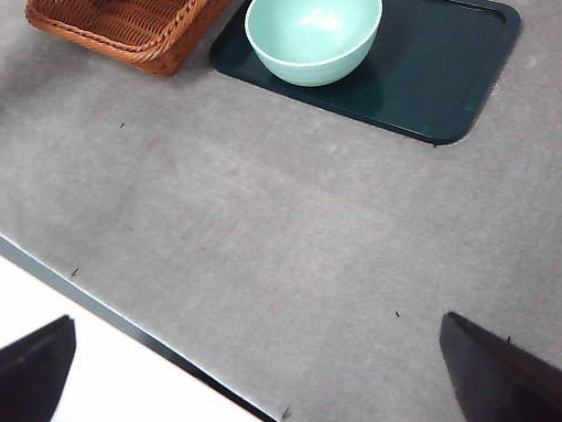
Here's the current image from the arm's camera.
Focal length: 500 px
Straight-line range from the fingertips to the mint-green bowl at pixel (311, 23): 17.0 in.
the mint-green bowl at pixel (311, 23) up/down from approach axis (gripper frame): Up: 2.6 in.
